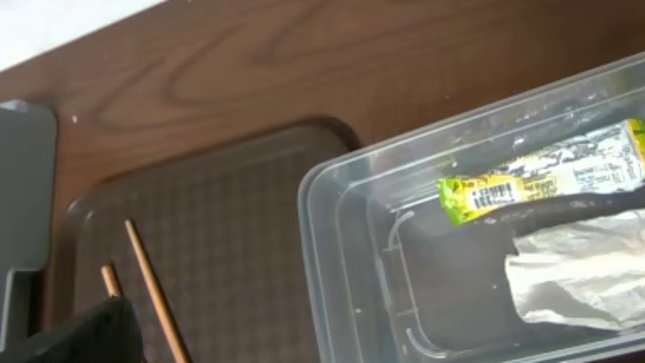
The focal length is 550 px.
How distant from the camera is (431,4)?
42.8cm

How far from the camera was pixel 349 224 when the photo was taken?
347 millimetres

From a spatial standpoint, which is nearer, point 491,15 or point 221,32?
point 491,15

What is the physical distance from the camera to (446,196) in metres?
0.343

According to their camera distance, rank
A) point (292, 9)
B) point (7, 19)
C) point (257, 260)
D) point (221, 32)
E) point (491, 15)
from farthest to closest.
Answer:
point (7, 19)
point (221, 32)
point (292, 9)
point (257, 260)
point (491, 15)

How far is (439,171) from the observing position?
13.86 inches

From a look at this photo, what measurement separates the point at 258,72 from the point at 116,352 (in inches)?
16.28

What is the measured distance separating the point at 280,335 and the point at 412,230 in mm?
128

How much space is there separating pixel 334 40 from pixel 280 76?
56 millimetres

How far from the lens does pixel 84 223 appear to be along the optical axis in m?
0.539

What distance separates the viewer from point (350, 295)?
0.318 metres

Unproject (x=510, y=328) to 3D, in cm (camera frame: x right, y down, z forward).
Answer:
(12.1, 9.5, 34.2)

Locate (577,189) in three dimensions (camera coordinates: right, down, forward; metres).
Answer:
(0.156, 0.006, 0.317)

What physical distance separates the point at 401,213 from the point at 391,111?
8.4 cm

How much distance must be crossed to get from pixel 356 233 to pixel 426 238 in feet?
0.187

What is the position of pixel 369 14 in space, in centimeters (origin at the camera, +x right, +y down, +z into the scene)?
(4.0, -14.2, 45.3)

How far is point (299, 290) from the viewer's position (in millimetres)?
422

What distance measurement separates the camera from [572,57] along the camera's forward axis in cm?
36.5

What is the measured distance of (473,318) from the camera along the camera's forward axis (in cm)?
35.5

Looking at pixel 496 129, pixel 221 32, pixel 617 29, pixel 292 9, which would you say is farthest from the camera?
pixel 221 32

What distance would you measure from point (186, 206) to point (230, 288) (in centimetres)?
8.6

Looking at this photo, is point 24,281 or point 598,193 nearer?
point 598,193

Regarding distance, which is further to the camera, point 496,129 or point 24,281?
point 24,281
